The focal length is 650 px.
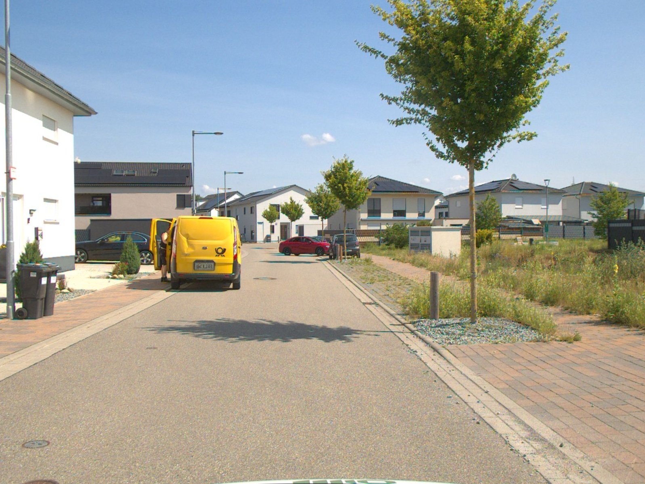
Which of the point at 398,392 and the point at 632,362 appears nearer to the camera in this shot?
the point at 398,392

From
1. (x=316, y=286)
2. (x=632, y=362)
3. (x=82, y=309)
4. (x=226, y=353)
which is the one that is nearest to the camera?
(x=632, y=362)

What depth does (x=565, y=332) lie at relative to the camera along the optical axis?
31.7 feet

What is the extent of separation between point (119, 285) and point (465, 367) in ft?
44.8

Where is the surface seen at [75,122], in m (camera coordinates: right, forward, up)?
(-9.38, 24.51, 4.31)

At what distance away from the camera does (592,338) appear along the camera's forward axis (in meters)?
9.42

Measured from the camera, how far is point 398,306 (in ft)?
47.5

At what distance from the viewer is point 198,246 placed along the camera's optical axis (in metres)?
17.7

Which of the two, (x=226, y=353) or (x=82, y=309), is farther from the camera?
(x=82, y=309)

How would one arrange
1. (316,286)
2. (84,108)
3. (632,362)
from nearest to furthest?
(632,362), (316,286), (84,108)

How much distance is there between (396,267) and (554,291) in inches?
588

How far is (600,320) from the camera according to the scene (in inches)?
443

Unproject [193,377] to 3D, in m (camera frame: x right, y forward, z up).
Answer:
(-1.42, 7.16, -1.42)

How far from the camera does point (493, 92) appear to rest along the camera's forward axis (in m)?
10.0

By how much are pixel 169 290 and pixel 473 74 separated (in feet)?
36.1

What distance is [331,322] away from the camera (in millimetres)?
11836

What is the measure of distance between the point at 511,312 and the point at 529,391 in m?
5.22

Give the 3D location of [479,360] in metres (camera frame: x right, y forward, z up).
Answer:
(1.99, 8.31, -1.43)

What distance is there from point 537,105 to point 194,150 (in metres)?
26.0

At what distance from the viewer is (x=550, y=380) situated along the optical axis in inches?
279

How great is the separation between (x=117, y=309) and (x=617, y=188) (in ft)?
150

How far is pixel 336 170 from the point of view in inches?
1411
